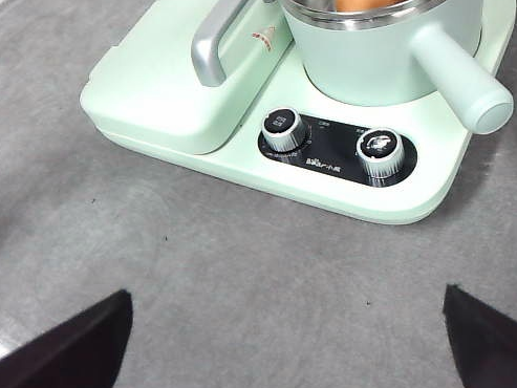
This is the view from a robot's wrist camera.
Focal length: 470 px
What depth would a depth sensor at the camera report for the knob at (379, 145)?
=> 34.7 cm
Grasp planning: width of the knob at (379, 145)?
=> 3.4 cm
